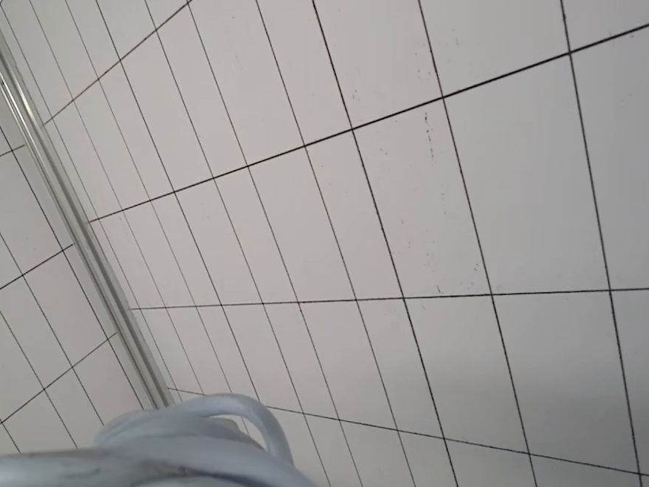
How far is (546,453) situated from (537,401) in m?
0.05

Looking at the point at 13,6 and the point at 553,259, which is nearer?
the point at 553,259

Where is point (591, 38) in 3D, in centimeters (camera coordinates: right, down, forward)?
(15.0, -11.0, 37.9)

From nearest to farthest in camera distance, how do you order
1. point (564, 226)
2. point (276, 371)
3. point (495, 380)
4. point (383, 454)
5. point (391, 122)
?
point (564, 226) → point (391, 122) → point (495, 380) → point (383, 454) → point (276, 371)

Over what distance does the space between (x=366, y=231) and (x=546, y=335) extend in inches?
6.53

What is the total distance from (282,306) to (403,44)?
0.29 meters

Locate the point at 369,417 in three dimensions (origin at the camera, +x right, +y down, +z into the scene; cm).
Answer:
(4.8, 19.2, 60.5)

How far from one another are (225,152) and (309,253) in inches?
5.49

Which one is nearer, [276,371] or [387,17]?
[387,17]

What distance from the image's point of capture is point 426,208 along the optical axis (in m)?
0.47

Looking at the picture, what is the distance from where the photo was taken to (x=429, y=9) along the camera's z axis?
414mm

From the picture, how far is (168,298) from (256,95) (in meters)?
0.35

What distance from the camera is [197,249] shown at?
2.128 ft

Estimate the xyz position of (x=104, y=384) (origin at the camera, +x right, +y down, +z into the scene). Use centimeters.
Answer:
(-38.0, 22.7, 78.3)

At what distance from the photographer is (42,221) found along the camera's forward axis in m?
0.73

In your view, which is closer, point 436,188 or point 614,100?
point 614,100

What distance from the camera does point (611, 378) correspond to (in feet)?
1.48

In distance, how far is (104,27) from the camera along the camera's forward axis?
0.58 meters

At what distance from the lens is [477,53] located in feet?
1.35

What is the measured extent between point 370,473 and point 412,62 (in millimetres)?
449

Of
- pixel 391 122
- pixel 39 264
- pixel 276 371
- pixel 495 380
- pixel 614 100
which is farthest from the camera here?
pixel 39 264

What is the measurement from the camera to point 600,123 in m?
0.39

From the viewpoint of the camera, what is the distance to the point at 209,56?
0.52 m
